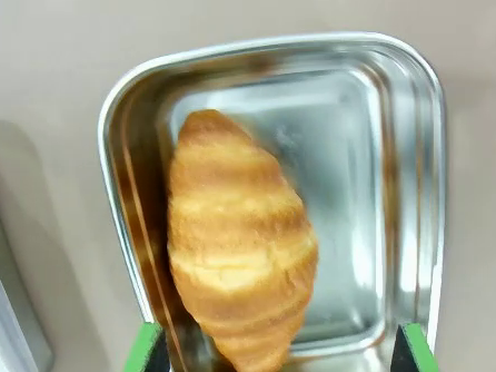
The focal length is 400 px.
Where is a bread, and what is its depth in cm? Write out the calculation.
Pixel: (241, 299)
Edge pixels: (168, 246), (317, 246)
Size in pixels = 317 - 168 = 149 px
True size: about 6.7 cm
Distance = focal length * true size / size in pixels = 400 * 6.7 / 149 = 18.0 cm
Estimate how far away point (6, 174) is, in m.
0.194
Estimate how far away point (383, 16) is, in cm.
17.1
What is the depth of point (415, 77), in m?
0.140
